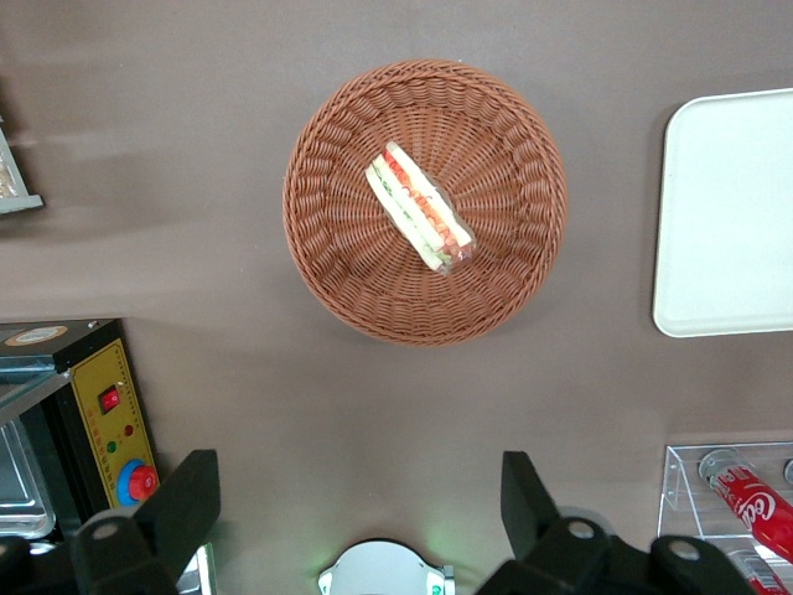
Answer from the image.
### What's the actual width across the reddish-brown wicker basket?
about 11.5 in

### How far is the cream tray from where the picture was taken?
about 20.9 in

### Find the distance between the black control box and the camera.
about 23.1 in

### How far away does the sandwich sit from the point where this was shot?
about 18.1 in

